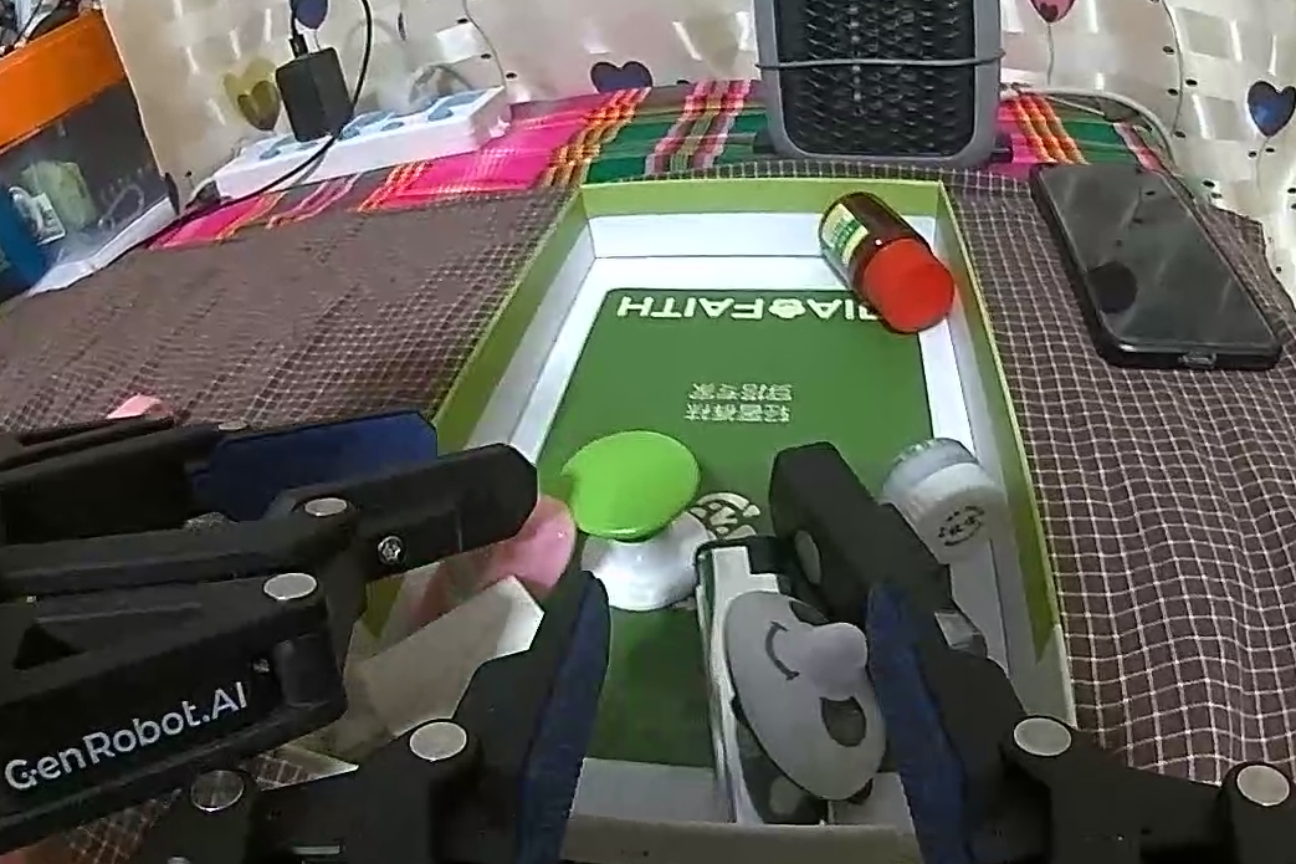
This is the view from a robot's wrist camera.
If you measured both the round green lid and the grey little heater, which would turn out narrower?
the round green lid

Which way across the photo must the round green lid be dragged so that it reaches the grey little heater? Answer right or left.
right

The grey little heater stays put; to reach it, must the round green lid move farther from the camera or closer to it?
farther

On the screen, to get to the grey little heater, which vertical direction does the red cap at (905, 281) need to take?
up

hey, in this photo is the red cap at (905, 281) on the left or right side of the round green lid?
right

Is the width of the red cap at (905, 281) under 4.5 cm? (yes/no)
yes

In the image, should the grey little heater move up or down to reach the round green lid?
down

